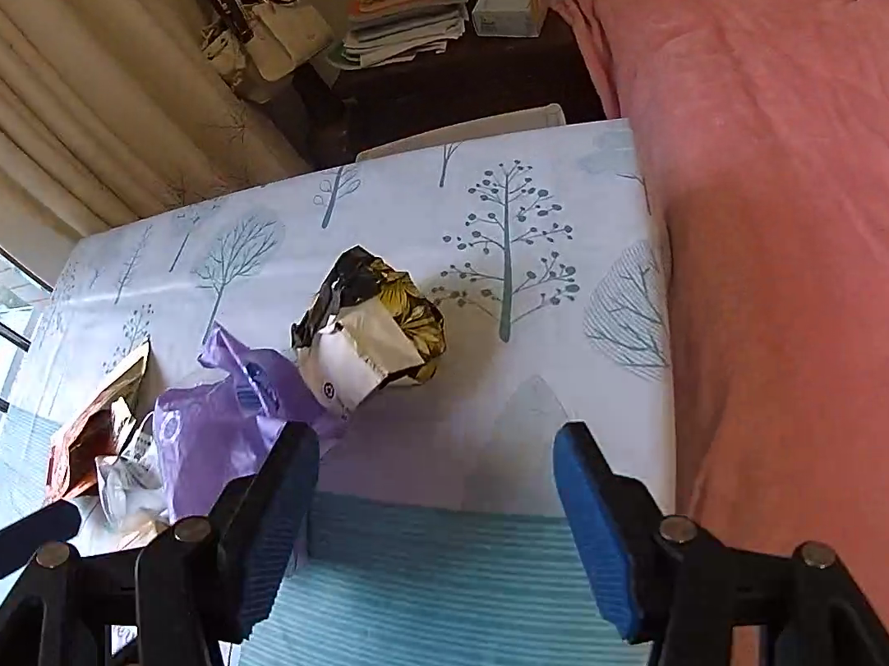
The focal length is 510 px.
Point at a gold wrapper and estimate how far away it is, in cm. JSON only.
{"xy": [370, 337], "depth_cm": 23.3}
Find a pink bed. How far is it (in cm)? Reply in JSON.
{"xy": [863, 272], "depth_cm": 30.6}
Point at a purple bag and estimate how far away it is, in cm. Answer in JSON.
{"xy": [214, 436], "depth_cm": 22.2}
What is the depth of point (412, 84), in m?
0.797
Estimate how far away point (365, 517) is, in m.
0.232
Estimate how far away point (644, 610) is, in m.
0.062
